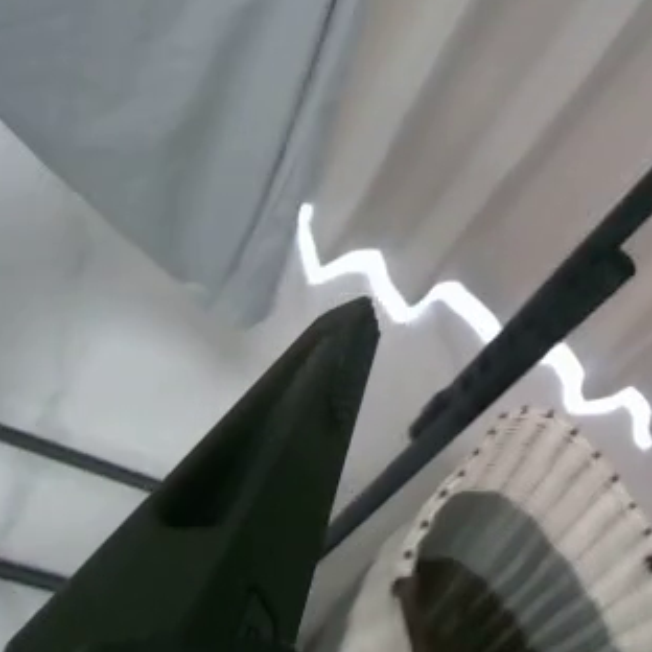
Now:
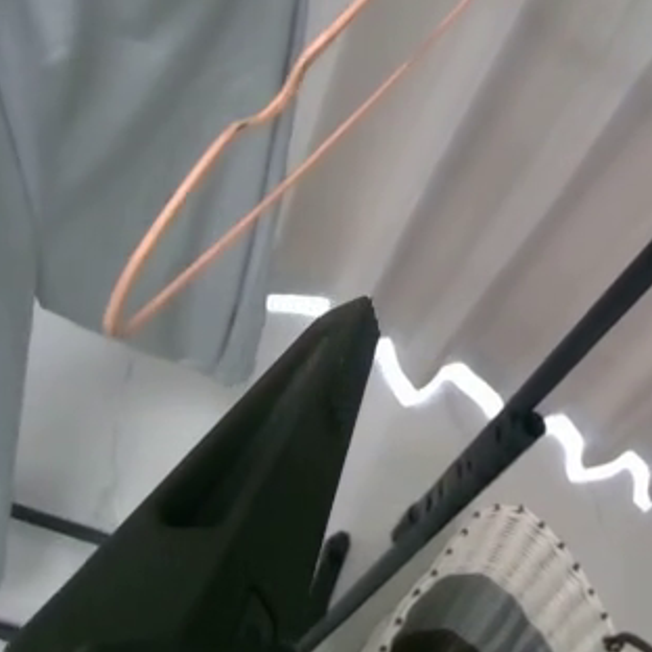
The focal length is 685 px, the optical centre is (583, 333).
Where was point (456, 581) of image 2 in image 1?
[468, 502]
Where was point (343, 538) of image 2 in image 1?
hidden
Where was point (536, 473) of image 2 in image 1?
[532, 406]
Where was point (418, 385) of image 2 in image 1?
[411, 301]
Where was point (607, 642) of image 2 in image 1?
[650, 561]
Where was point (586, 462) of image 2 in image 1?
[586, 394]
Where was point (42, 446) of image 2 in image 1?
out of view
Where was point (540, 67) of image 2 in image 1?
out of view
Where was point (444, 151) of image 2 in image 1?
[458, 18]
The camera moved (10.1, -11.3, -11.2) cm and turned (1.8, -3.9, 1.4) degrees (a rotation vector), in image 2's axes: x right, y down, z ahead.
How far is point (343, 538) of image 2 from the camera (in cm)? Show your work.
Match in image 1: hidden, so can't triangulate
Depth ≈ 114.7 cm
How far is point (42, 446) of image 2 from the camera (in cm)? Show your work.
Match in image 1: out of view, so can't triangulate
Depth ≈ 100.8 cm
